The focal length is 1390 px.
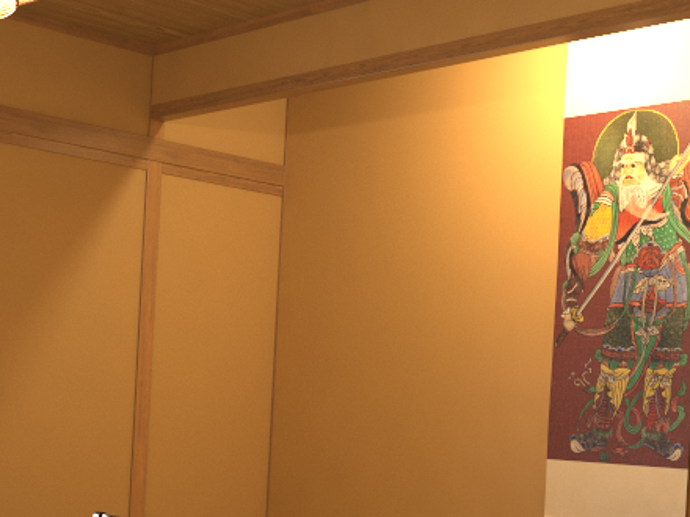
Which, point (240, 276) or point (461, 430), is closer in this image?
point (461, 430)

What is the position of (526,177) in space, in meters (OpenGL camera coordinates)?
(0.74, 0.33, -5.83)

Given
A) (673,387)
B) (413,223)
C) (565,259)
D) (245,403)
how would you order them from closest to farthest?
(673,387), (565,259), (413,223), (245,403)

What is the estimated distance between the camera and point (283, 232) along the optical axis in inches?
270

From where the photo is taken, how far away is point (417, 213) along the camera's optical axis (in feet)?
20.4

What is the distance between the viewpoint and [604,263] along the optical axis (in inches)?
216

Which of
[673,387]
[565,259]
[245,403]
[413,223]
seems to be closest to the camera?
[673,387]

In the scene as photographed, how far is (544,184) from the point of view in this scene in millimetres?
5756

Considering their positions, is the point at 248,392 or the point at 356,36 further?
the point at 248,392

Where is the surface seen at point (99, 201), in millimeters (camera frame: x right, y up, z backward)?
(-1078, 250, -6120)

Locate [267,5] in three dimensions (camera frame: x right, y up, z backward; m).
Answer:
(-0.31, 1.01, -5.68)

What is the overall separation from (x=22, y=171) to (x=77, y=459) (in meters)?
1.26

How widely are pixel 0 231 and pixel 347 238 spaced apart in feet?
5.36

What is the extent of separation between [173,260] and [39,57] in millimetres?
1090

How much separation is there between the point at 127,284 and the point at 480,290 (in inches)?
61.7

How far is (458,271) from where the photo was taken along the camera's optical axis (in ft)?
19.8

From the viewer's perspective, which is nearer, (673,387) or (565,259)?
(673,387)

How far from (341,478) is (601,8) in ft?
8.72

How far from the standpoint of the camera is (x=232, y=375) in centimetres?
661

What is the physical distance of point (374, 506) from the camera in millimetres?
6210

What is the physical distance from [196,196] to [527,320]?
5.65ft

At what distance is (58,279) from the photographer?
5.94 meters

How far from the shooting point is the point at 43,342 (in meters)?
5.87
